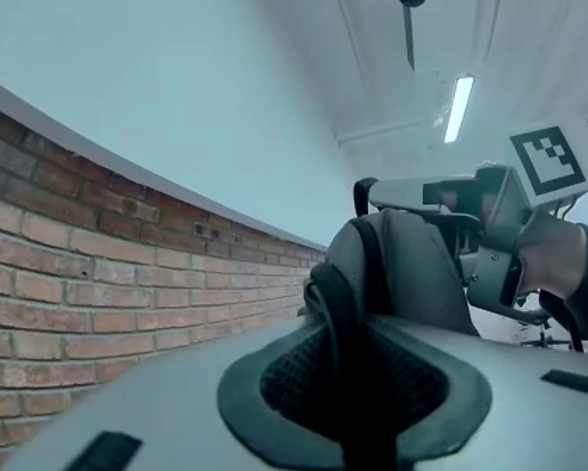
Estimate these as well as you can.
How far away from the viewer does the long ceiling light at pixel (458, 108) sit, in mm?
1549 millimeters
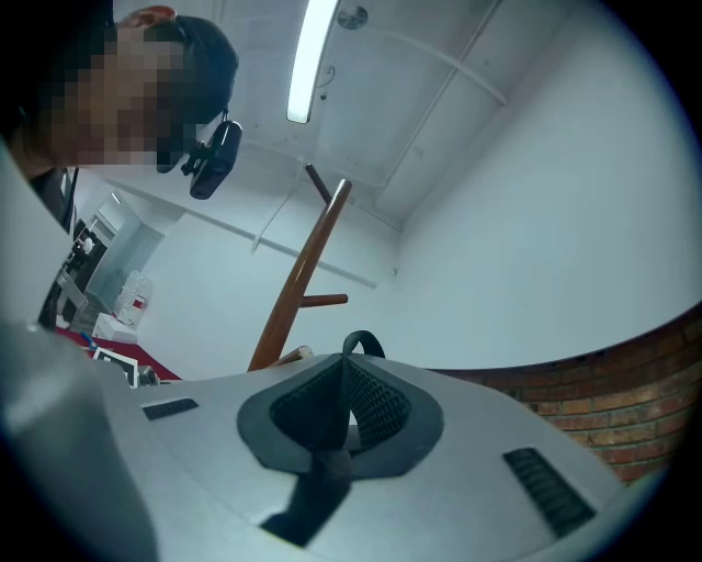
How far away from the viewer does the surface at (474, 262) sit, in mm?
797 millimeters
